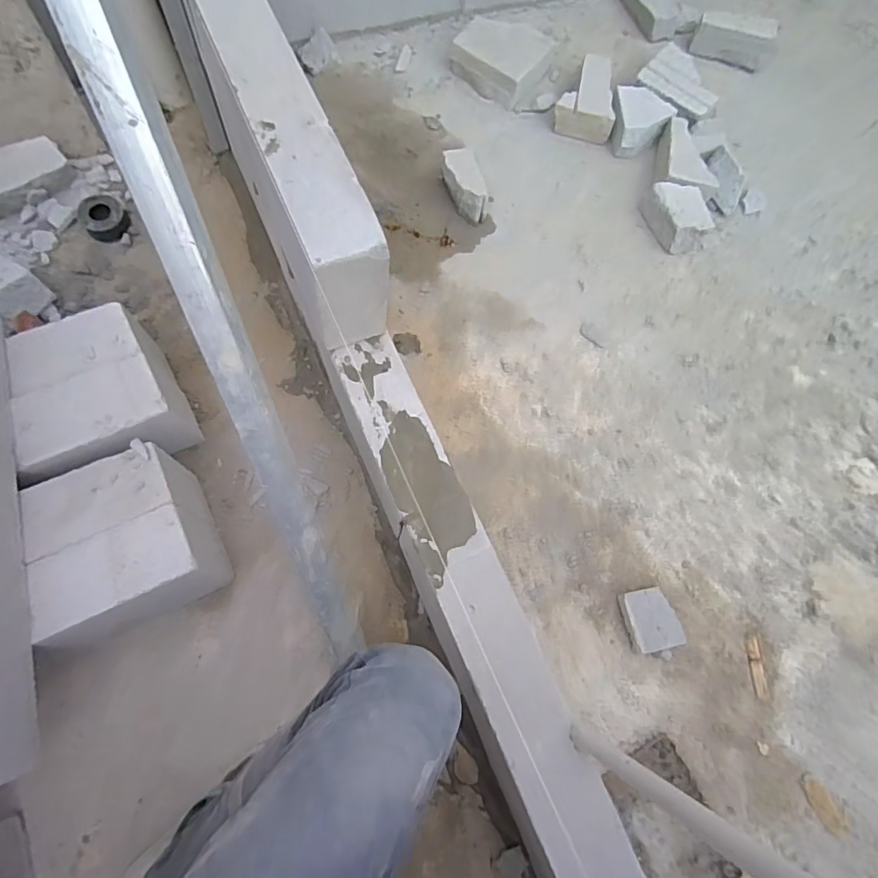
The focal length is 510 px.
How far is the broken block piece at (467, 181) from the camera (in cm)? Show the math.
Opposite edges: (449, 149), (479, 224)
Actual size ≈ 17.8 cm
Apparent size = √((479 - 449)² + (224 - 149)²) = 81 px
Depth = focal length × actual size / apparent size = 510 × 17.8 / 81 = 112.1 cm
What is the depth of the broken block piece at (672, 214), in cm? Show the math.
Opposite edges: (656, 182), (690, 251)
Actual size ≈ 17.6 cm
Apparent size = √((690 - 656)² + (251 - 182)²) = 77 px
Depth = focal length × actual size / apparent size = 510 × 17.6 / 77 = 116.6 cm
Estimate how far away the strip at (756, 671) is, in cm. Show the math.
Opposite edges: (750, 635), (763, 701)
Actual size ≈ 11.9 cm
Apparent size = √((763 - 750)² + (701 - 635)²) = 67 px
Depth = focal length × actual size / apparent size = 510 × 11.9 / 67 = 90.6 cm
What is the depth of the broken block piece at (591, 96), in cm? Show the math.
Opposite edges: (591, 53), (591, 143)
Actual size ≈ 21.9 cm
Apparent size = 143 - 53 = 90 px
Depth = focal length × actual size / apparent size = 510 × 21.9 / 90 = 124.1 cm
